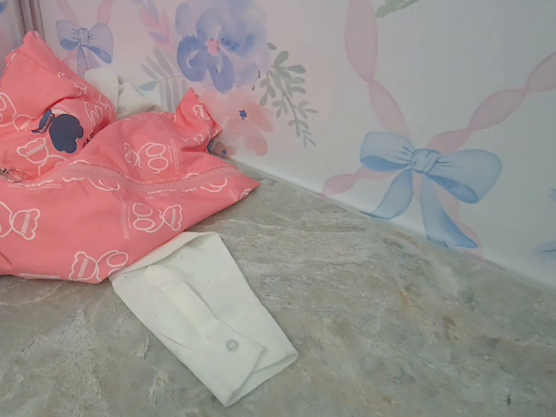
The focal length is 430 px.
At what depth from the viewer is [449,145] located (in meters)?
0.569

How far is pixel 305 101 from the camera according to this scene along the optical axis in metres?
0.609

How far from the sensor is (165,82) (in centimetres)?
68.5

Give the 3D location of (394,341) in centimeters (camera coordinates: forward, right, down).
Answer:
(46.6, 10.5, 12.4)

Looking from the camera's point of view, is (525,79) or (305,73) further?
(305,73)

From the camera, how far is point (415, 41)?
53.1cm

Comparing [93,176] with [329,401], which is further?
[93,176]

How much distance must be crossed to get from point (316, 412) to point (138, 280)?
210 millimetres

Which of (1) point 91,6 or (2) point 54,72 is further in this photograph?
(1) point 91,6

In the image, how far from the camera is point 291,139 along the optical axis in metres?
0.642

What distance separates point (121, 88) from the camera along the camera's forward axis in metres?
0.692

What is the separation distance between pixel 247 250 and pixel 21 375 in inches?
11.05

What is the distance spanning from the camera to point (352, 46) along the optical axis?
0.556 metres

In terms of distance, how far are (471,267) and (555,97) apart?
17.8cm

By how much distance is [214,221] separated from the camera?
55.0 centimetres

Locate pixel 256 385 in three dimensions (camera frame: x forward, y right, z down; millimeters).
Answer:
(391, -22, 150)

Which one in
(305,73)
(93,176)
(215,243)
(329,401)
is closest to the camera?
(329,401)

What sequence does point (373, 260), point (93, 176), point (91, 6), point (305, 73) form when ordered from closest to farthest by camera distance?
point (93, 176), point (373, 260), point (305, 73), point (91, 6)

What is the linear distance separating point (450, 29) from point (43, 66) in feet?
1.437

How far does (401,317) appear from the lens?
1.617ft

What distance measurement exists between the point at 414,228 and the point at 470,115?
148mm

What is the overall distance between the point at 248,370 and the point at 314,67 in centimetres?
36.4

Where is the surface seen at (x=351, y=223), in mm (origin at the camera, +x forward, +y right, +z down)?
(594, 83, 20)
